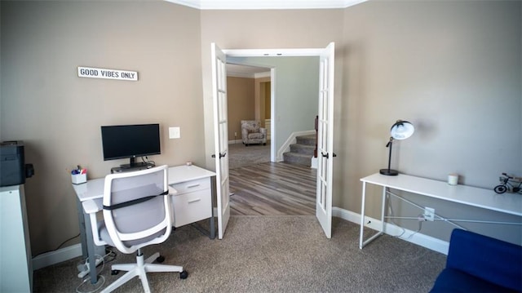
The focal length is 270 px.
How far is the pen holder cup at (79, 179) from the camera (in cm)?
232.0
